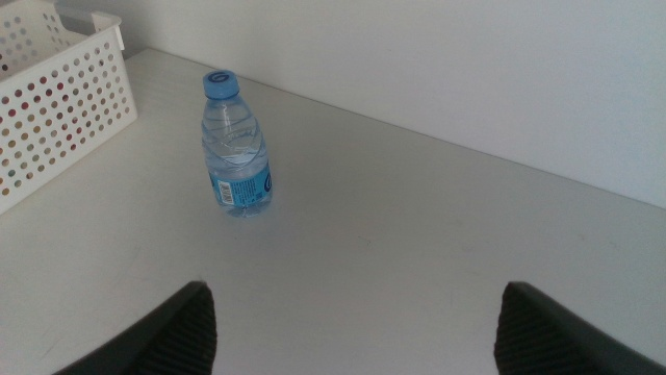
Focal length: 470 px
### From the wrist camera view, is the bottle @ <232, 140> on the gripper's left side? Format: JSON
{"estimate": true}

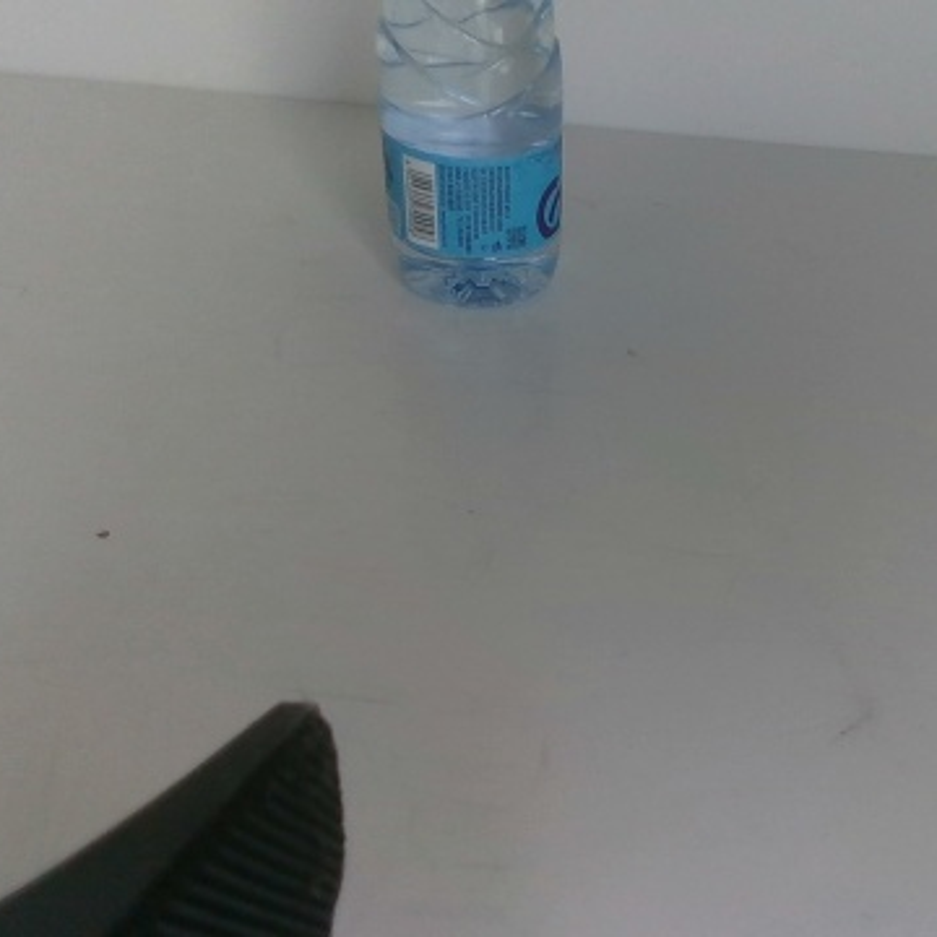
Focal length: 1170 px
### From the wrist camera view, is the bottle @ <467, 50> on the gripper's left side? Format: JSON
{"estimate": true}

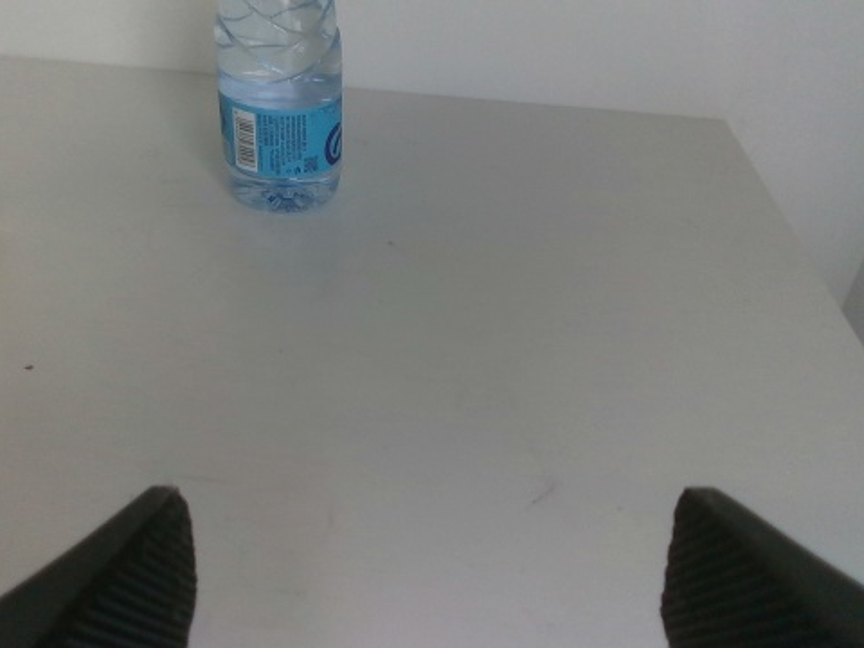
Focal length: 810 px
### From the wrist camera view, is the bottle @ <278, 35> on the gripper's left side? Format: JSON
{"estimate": true}

